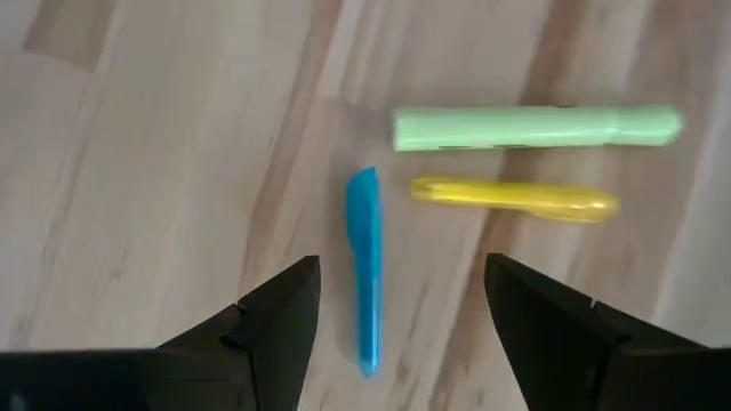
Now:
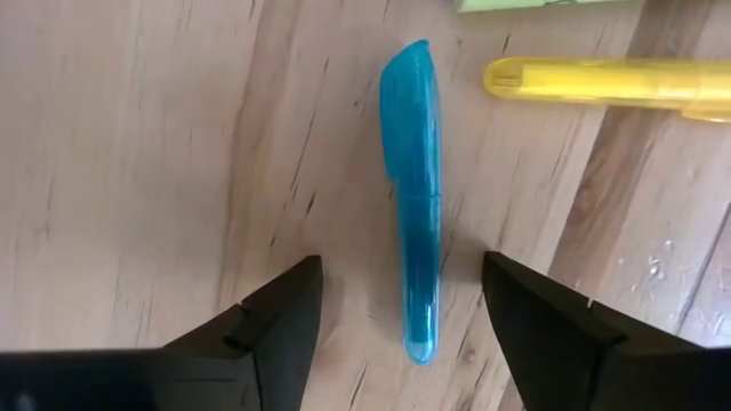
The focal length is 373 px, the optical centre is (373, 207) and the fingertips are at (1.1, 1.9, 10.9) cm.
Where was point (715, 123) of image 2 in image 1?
[552, 220]
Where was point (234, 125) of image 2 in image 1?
[252, 216]
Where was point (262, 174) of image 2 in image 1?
[265, 250]
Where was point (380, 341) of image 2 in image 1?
[342, 362]
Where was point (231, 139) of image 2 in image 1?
[249, 225]
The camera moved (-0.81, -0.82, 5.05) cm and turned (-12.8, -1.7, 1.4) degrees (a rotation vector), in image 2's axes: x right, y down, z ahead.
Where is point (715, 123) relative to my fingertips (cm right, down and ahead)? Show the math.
Match in image 1: (552, 220)
Lens distortion: small
With the camera's turn undone = (552, 220) rotated by (12.8, 1.7, -1.4) degrees = (569, 131)
Parallax in x = 569 - 715 = -146 px
Pixels from centre = 569 - 373 = 196 px
Depth = (focal length × move right - pixels from centre × move ahead) / parallax = (373 × (-0.81) - 196 × 5.05) / (-146) = (-302.13 - 989.8) / (-146) = -1291.93 / (-146) = 8.8 cm
Right of the camera = (x - centre x) × depth / focal length = (715 - 373) × 8.8 / 373 = 8.1 cm
Down from the camera = (y - centre y) × depth / focal length = (123 - 207) × 8.8 / 373 = -2.0 cm
Offset = (right, down, depth) - fingertips = (8.1, -2.0, 8.8) - (1.1, 1.9, 10.9) = (7.0, -3.9, -2.1) cm
Between the fingers? no
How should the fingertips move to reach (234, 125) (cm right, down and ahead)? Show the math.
Match in image 1: (252, 216)
Lens distortion: small
With the camera's turn undone = (252, 216) rotated by (12.8, 1.7, -1.4) degrees = (261, 135)
Parallax in x = 261 - 234 = 27 px
Pixels from centre = 261 - 373 = -112 px
Depth = (focal length × move right - pixels from centre × move ahead) / parallax = (373 × (-0.81) - (-112) × 5.05) / 27 = (-302.13 - (-565.6)) / 27 = 263.47 / 27 = 9.8 cm
Right of the camera = (x - centre x) × depth / focal length = (234 - 373) × 9.8 / 373 = -3.7 cm
Down from the camera = (y - centre y) × depth / focal length = (125 - 207) × 9.8 / 373 = -2.2 cm
Offset = (right, down, depth) - fingertips = (-3.7, -2.2, 9.8) - (1.1, 1.9, 10.9) = (-4.8, -4.1, -1.1) cm
Between the fingers? no
